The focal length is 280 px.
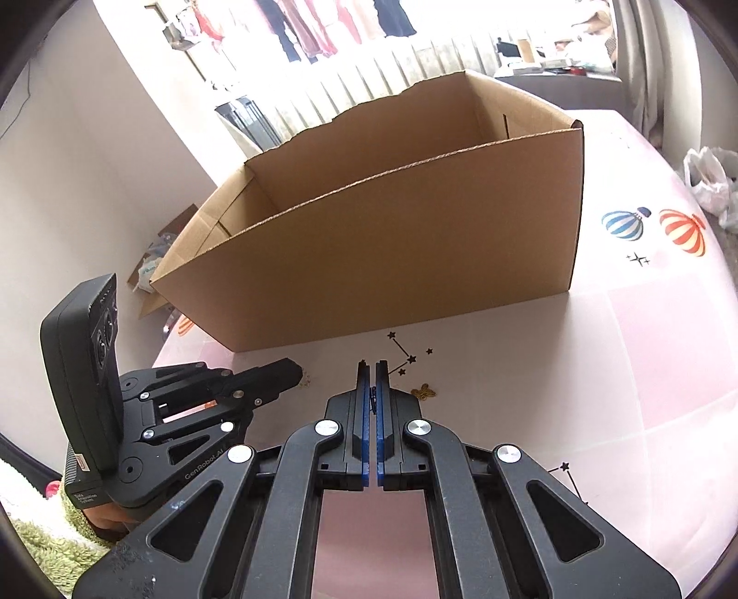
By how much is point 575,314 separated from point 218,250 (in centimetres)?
23.2

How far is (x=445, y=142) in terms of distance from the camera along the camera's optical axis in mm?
290

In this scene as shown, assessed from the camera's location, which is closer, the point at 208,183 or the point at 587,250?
the point at 587,250

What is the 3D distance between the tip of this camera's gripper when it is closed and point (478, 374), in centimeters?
6.9

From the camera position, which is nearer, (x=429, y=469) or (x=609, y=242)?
(x=429, y=469)

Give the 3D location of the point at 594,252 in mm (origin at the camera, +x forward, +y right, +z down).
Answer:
(164, 170, -37)

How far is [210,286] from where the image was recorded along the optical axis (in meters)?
0.183

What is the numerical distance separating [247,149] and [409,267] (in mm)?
1467

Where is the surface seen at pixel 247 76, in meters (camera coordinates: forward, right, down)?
(1.519, -1.000, -1.784)

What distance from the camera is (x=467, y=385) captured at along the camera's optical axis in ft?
0.513

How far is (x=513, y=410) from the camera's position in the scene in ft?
0.441

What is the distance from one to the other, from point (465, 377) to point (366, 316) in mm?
80

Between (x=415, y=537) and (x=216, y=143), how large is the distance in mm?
1452

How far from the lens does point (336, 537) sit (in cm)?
12.4

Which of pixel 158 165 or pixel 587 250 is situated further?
pixel 158 165

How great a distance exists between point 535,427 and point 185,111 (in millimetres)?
1461

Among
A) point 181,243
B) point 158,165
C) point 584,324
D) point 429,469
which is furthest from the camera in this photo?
point 158,165

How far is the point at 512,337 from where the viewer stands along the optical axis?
0.161m

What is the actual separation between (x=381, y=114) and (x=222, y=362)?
0.333 meters

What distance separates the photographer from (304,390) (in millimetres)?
205

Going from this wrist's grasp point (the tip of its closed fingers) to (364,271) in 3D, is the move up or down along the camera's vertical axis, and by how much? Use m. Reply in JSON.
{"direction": "up", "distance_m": 0.054}

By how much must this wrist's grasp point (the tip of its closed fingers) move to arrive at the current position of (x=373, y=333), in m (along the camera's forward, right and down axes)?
(0.081, -0.001, -0.012)

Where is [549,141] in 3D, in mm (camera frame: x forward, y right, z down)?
(87, 74, -67)

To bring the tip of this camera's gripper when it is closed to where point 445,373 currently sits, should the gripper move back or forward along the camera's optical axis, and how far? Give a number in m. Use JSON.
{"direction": "forward", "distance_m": 0.038}

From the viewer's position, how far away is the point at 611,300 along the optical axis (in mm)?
139

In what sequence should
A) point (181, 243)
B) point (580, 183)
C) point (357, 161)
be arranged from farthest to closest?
point (357, 161) > point (181, 243) > point (580, 183)

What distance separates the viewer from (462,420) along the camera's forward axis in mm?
144
